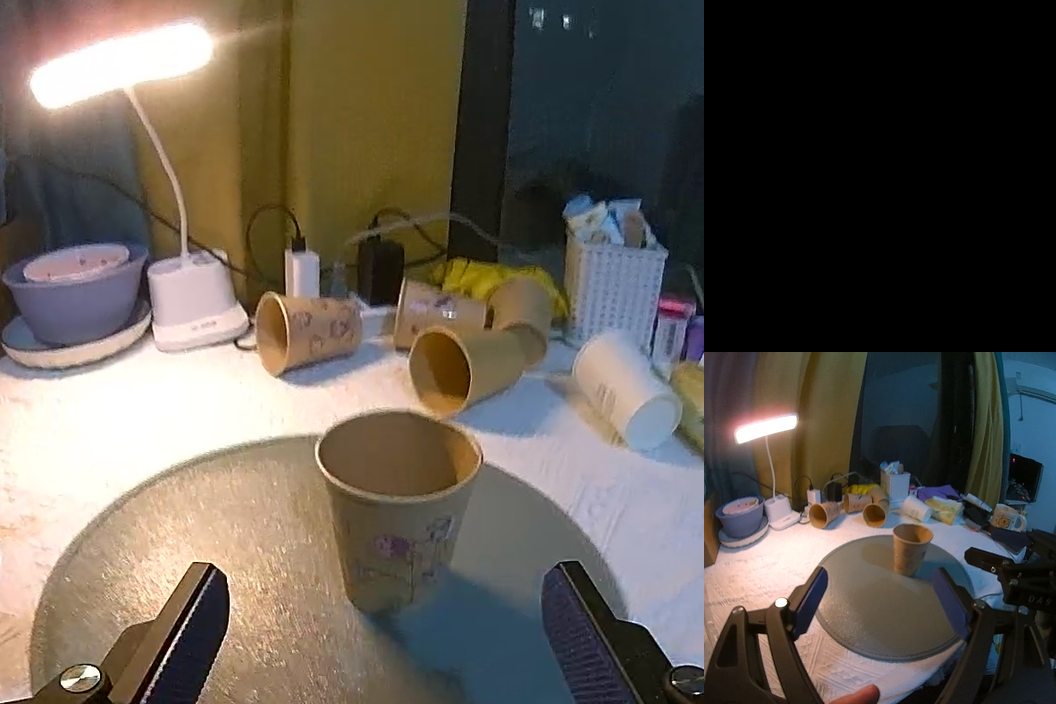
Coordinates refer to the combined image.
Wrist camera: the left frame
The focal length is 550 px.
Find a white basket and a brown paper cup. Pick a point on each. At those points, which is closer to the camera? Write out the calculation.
White basket: at (616, 277), depth ≈ 51.5 cm
Brown paper cup: at (397, 519), depth ≈ 21.7 cm
Comparison: 21.7 < 51.5
Closer to the camera: brown paper cup
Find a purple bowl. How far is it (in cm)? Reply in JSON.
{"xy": [75, 289], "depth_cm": 45.3}
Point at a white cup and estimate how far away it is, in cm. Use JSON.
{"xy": [624, 393], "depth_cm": 38.6}
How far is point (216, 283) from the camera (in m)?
0.557
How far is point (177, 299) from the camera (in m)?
0.541
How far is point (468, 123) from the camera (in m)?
0.564
